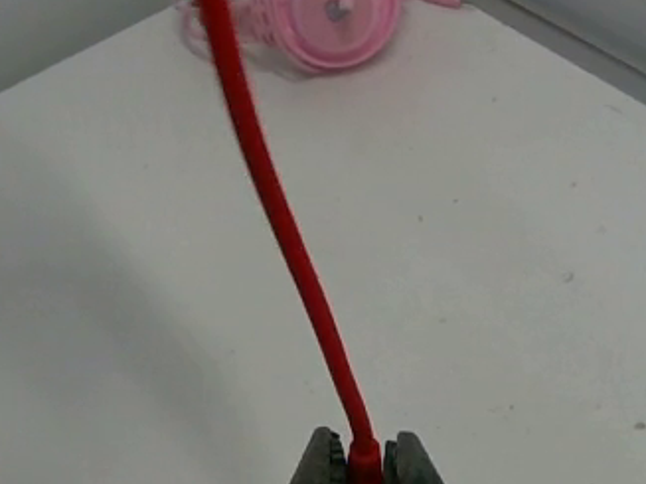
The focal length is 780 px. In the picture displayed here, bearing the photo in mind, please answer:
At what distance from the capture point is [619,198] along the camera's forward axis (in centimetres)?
51.2

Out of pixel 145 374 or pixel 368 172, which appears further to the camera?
pixel 368 172

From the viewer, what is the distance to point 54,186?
60.5 centimetres

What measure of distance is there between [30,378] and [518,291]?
0.307m

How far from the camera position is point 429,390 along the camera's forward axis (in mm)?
436

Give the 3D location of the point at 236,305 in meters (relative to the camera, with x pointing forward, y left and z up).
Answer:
(0.501, 0.055, -0.041)

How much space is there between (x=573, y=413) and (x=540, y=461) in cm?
3.5

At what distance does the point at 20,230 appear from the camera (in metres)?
0.578

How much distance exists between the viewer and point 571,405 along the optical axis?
1.362ft

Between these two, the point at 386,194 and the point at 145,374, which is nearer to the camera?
the point at 145,374

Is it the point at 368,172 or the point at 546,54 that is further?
the point at 546,54

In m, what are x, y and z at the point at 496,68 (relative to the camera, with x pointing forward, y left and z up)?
(0.621, -0.137, 0.135)

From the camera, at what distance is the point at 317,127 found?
1.988ft

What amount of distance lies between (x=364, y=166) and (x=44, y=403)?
10.52 inches

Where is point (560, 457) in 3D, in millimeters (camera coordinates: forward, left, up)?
(396, -126, -114)

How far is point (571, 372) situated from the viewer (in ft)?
1.410

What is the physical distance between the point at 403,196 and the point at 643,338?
0.619ft

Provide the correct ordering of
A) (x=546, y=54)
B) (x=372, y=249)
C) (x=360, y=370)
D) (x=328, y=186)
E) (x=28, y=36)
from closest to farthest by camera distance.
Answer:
(x=360, y=370)
(x=372, y=249)
(x=328, y=186)
(x=546, y=54)
(x=28, y=36)

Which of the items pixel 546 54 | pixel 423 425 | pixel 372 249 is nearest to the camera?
pixel 423 425

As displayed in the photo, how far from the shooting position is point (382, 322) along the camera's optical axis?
47.3 centimetres

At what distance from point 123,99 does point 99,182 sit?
9.7cm

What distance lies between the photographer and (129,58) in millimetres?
704

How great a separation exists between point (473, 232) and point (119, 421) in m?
0.252
